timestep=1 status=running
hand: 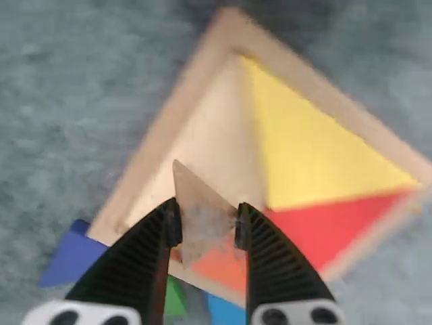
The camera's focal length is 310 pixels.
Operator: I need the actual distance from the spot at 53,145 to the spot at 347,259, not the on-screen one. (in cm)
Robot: approx 15.4 cm
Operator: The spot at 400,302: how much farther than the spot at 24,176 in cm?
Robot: 6.3 cm.
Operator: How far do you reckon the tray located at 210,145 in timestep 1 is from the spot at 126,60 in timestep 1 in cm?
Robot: Looks like 4.8 cm.
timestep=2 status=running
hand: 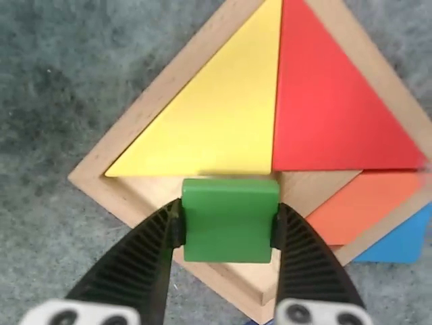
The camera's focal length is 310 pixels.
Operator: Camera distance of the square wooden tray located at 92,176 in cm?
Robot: It's about 12.9 cm away.
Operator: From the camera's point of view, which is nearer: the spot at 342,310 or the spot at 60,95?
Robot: The spot at 342,310, by the look of it.
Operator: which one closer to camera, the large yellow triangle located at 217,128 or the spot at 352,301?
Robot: The spot at 352,301.
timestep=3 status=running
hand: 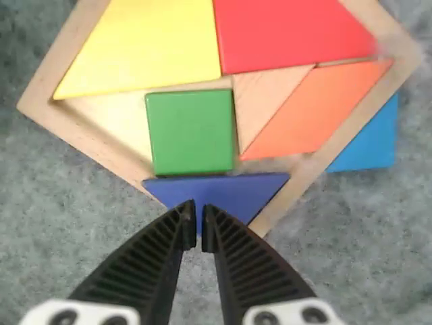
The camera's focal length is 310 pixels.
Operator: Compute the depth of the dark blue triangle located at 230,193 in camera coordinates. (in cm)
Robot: 13.8 cm or so.
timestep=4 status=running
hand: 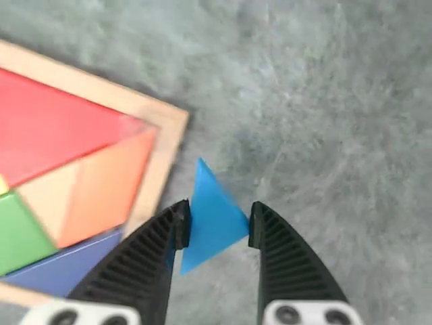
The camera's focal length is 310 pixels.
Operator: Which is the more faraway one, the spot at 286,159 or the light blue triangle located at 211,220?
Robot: The spot at 286,159 is the farther one.
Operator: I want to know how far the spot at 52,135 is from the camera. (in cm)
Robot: About 12.8 cm.
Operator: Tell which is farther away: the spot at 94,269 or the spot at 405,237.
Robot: My answer is the spot at 405,237.
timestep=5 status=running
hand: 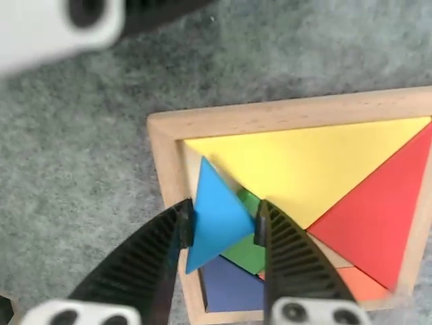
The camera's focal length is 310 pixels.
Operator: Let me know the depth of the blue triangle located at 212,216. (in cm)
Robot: Depth: 12.2 cm.
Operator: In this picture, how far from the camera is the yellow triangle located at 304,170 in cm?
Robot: Maybe 13.0 cm.
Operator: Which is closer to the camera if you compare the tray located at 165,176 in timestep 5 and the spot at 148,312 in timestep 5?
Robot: The spot at 148,312 in timestep 5, it seems.
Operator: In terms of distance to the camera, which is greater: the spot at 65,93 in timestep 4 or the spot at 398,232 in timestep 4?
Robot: The spot at 398,232 in timestep 4 is the farther one.
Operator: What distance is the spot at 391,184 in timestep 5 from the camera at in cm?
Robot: Depth: 13.4 cm.
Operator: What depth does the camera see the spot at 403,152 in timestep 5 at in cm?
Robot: Depth: 12.8 cm.
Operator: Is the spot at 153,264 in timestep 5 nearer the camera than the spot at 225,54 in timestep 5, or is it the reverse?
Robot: The spot at 153,264 in timestep 5 is closer.
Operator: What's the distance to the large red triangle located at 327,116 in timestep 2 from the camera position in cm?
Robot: Close to 12.0 cm.
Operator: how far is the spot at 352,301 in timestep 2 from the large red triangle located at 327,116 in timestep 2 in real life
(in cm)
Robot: The distance is about 6.8 cm.
